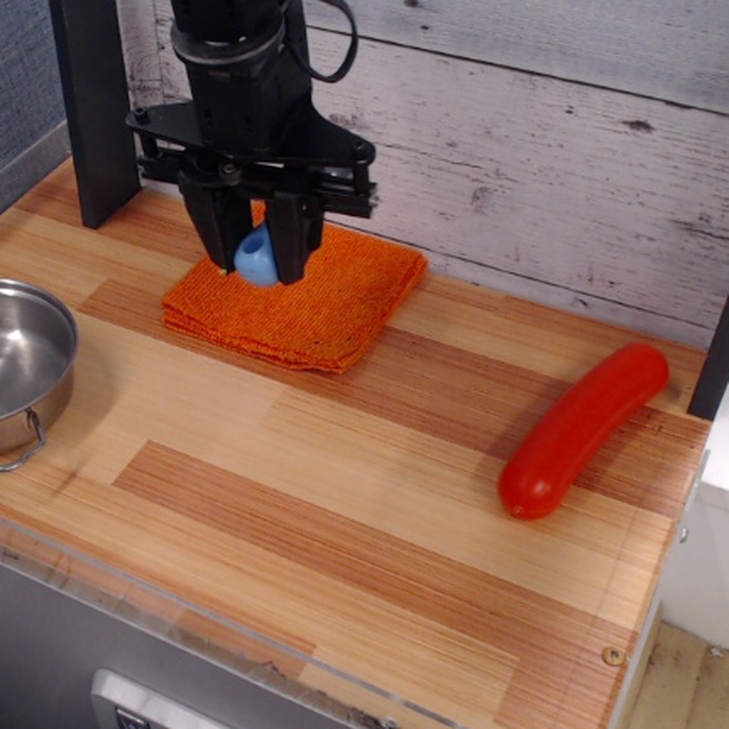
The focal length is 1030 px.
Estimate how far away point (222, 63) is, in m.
0.35
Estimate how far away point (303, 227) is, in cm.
40.2
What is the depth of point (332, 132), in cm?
38.8
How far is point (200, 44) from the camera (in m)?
0.35
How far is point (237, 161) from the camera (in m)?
0.39
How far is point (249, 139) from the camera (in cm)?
38.0
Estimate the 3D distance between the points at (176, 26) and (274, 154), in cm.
5.7
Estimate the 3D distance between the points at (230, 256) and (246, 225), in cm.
1.7
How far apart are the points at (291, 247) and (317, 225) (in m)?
0.03
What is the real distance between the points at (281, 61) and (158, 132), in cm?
5.9
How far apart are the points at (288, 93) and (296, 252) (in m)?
0.06
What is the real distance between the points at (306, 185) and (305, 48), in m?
0.05
